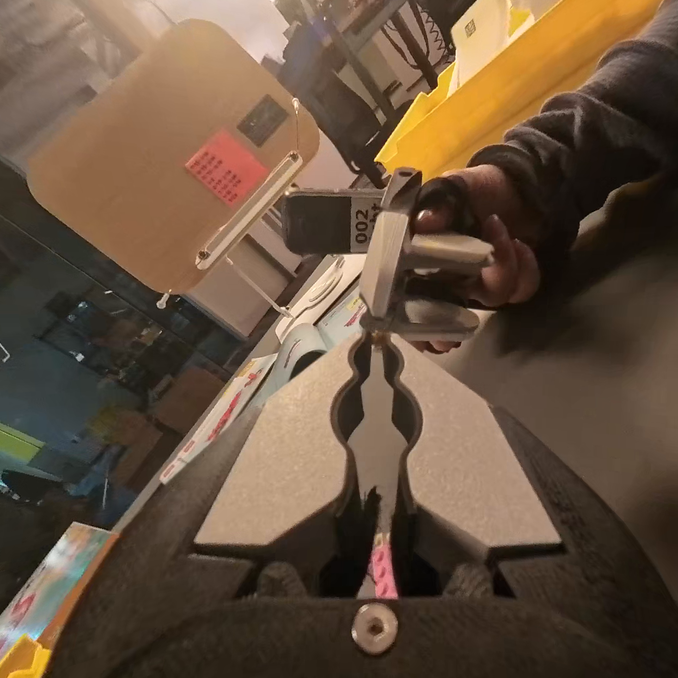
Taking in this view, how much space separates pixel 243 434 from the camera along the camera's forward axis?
0.290 ft

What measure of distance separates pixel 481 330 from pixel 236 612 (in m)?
0.252

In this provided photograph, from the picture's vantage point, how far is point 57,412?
4.335 metres

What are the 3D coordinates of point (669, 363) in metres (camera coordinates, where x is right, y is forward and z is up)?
(0.150, 0.152, -0.012)

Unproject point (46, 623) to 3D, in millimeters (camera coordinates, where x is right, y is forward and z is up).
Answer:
(-246, 323, -244)

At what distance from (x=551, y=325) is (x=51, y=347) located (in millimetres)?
5172

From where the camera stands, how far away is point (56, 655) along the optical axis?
52 millimetres

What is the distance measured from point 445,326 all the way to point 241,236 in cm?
44.0

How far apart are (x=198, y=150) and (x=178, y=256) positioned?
149 millimetres

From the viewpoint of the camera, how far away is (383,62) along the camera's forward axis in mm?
3779

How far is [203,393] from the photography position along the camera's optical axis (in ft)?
9.479

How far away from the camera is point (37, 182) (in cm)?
53.0

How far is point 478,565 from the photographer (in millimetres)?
57

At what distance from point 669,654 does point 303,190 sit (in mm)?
284

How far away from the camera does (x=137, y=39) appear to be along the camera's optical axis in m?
2.731

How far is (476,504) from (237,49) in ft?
2.268

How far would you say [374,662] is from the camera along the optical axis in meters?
0.043

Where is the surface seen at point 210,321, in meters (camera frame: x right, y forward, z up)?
(-1.412, 4.432, 0.148)
